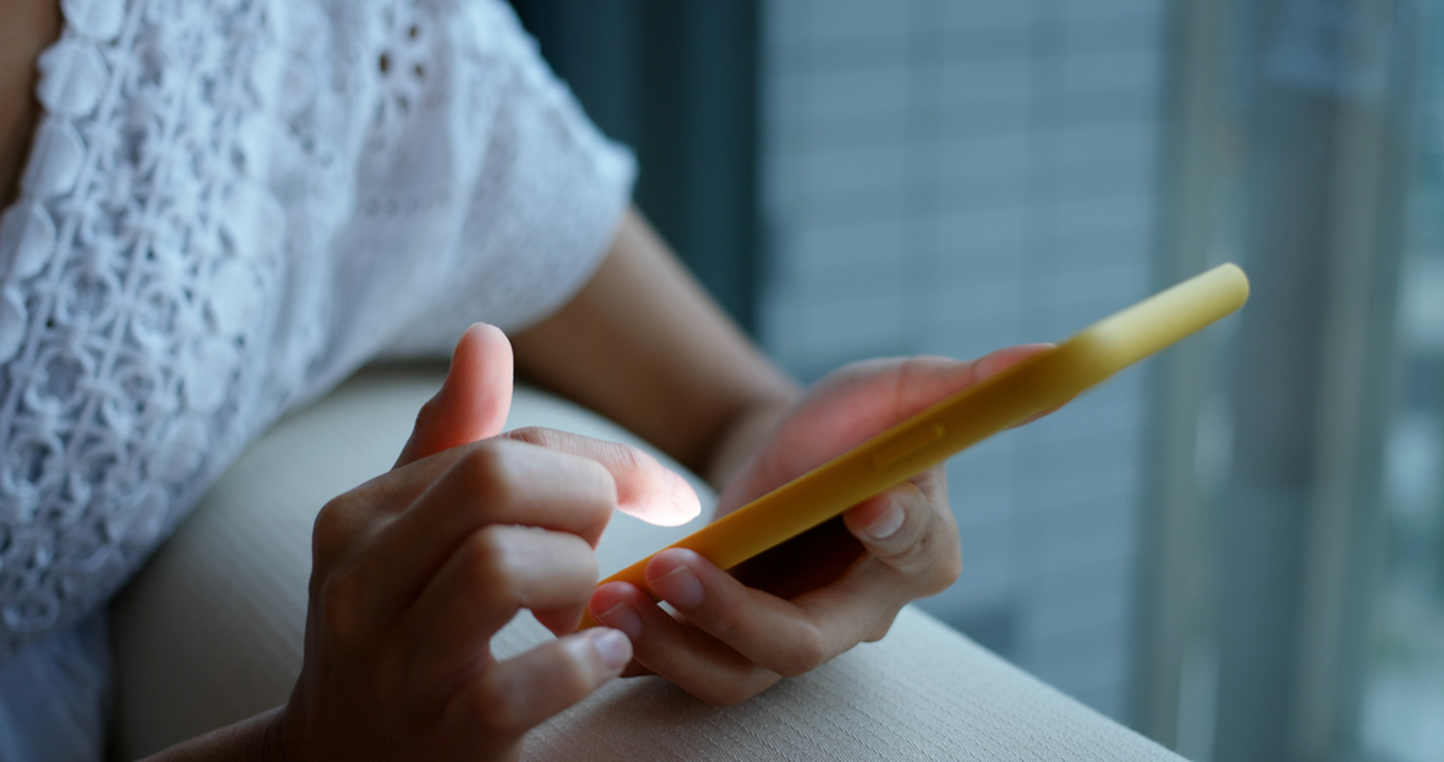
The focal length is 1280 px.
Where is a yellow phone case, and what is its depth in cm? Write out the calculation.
Location: (963, 421)
Endpoints: (581, 623), (1246, 282)
Size in the image = √((1246 − 581)² + (623 − 282)²) = 747 px
Physical size ≈ 14.8 cm
Distance from the camera = focal length × physical size / size in the image = 1280 × 14.8 / 747 = 25.4 cm
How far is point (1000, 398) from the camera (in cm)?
24.5
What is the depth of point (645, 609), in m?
0.30
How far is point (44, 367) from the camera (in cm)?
36.9
